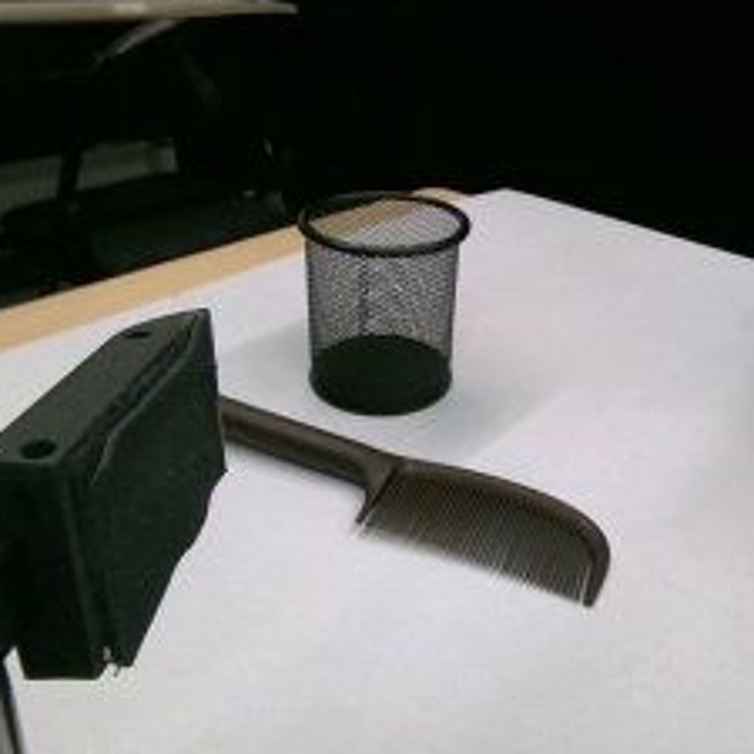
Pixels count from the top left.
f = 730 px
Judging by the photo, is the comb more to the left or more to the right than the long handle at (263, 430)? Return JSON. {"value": "right"}
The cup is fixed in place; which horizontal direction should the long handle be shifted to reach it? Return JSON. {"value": "right"}
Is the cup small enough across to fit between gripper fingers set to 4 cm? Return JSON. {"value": false}
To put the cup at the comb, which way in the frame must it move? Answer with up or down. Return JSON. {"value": "down"}
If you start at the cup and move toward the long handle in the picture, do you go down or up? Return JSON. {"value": "down"}
